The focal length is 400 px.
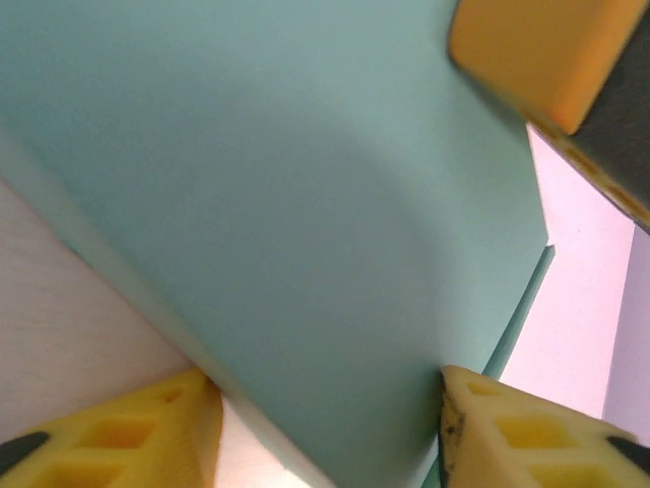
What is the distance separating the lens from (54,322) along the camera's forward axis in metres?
0.073

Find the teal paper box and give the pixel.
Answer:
(284, 204)

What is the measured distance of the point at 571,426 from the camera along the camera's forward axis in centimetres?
6.5

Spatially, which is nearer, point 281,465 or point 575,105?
point 575,105

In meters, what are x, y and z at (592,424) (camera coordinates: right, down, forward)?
(0.045, 0.030, 0.066)

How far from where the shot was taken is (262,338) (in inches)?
2.52

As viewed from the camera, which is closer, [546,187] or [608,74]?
[608,74]

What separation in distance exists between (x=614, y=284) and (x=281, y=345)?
490 millimetres

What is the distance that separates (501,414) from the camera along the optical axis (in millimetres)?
70

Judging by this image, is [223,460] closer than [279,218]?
No

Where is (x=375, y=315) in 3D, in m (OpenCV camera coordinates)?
(0.011, 0.014, 0.079)

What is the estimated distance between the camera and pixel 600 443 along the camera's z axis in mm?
60

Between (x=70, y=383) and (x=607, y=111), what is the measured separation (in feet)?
0.351

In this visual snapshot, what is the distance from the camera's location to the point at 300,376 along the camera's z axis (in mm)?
70

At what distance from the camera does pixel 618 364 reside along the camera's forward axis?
480mm

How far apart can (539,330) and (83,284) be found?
0.277 m

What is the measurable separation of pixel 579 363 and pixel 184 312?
15.84 inches

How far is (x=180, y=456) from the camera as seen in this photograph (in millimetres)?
67
